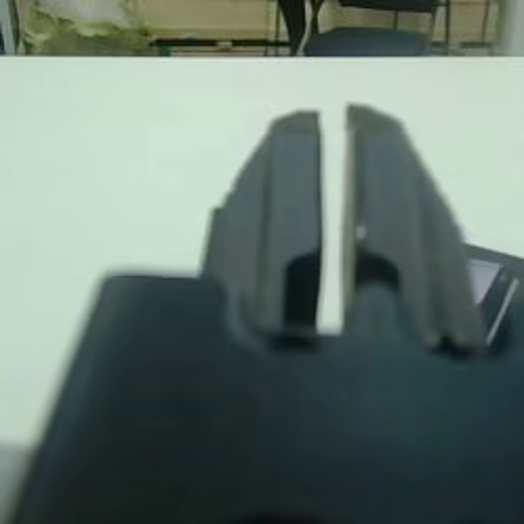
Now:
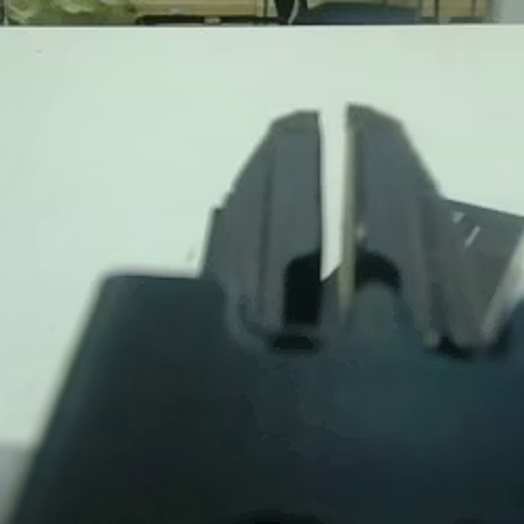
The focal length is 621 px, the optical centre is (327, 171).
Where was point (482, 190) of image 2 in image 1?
[518, 240]
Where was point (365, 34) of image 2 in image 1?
[383, 66]
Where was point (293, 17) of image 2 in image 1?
[304, 42]
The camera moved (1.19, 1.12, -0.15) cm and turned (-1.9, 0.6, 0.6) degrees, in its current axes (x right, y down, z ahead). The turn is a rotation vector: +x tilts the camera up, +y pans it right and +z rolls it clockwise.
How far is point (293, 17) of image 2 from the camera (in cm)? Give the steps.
In image 1: (304, 42)
Lens distortion: small
Corrected for the turn = (304, 42) rotated by (1.9, -0.6, -0.6) degrees = (296, 21)
Parallax in y = 21 - 17 = 4 px, too small to triangulate
Depth by eye: about 249.5 cm
